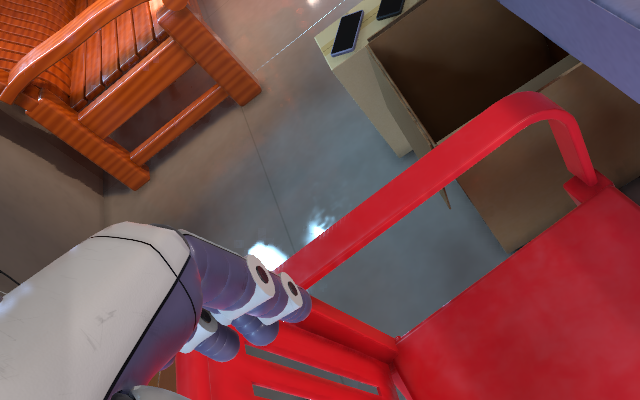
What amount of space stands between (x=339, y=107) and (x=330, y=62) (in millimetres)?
547

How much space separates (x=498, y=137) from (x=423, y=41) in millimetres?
714

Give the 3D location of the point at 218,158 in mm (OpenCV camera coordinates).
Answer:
(-408, -167, 2273)

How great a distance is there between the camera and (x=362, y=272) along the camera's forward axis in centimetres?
156.5

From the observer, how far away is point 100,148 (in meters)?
2.300

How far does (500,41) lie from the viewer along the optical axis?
4.745 ft

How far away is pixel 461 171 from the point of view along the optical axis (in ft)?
2.479

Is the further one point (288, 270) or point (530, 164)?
point (530, 164)

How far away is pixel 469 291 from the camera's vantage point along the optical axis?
891mm

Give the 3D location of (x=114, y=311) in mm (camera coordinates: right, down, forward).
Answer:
(-37, 20, 102)

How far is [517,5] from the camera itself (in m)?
0.875

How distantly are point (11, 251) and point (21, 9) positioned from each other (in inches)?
52.15

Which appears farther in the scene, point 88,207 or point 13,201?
point 88,207

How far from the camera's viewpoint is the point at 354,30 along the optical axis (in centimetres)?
147.6

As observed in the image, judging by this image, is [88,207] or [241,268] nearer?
[241,268]

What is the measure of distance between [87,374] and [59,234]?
7.581ft

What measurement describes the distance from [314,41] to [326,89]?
0.338m

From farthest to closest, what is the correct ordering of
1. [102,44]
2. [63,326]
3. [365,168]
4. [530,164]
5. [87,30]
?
[102,44], [87,30], [365,168], [530,164], [63,326]

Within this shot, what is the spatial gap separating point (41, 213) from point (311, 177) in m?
1.081

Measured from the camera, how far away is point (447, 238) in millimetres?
1472

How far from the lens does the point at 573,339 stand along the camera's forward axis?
76.9cm

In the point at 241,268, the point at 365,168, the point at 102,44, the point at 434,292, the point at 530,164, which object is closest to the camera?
the point at 241,268

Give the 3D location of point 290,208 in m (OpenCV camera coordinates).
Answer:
(-0.098, 0.028, 1.872)
